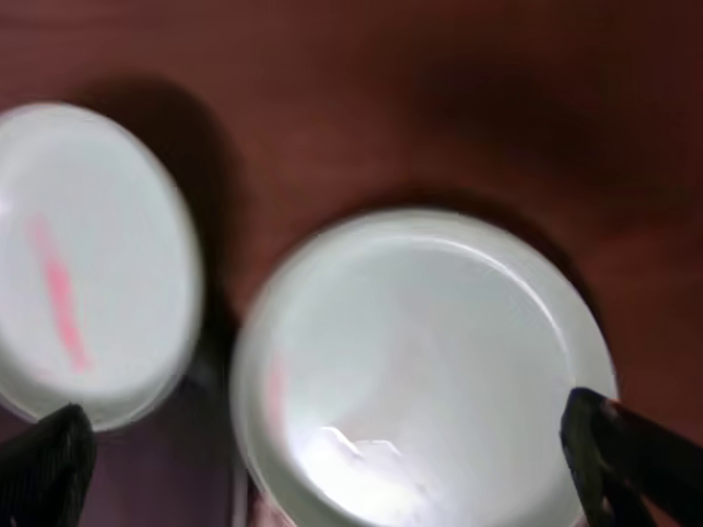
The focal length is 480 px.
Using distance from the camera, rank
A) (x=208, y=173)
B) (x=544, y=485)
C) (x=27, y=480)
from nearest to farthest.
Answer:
(x=27, y=480) < (x=544, y=485) < (x=208, y=173)

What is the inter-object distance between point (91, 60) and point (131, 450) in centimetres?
25.3

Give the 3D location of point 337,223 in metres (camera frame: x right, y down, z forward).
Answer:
(-0.008, -0.023, 0.273)

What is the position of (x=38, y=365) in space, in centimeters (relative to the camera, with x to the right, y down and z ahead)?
(-19.7, 6.4, 28.3)

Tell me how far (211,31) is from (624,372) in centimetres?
30.5

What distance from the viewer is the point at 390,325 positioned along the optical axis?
0.842ft

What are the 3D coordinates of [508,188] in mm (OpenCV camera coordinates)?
(84, -41, 263)

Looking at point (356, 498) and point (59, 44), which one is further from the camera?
point (59, 44)

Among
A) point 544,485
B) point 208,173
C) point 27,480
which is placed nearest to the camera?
point 27,480

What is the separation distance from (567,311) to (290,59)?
0.207 meters

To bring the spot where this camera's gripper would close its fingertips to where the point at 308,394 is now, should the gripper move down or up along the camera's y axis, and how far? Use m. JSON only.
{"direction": "down", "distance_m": 0.038}

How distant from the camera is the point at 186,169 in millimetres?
288

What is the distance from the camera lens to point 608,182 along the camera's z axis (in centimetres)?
25.7

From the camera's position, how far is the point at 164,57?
0.294 meters

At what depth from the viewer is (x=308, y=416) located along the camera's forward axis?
0.262 meters

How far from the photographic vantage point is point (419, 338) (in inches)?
10.02

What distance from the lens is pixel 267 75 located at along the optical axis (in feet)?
0.933

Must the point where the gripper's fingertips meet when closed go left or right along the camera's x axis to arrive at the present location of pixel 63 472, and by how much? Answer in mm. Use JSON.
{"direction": "left", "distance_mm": 44}

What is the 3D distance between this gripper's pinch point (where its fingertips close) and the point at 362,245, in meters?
0.164

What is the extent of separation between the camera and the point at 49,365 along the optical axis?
11.10 inches

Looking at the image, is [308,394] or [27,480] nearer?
[27,480]

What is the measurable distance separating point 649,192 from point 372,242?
5.64 inches

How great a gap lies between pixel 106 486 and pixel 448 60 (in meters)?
0.324

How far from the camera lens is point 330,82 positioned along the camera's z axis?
279 mm

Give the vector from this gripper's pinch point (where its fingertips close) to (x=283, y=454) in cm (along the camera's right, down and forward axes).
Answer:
(-3.0, 7.2, 16.7)

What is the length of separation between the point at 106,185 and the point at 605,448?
261 mm
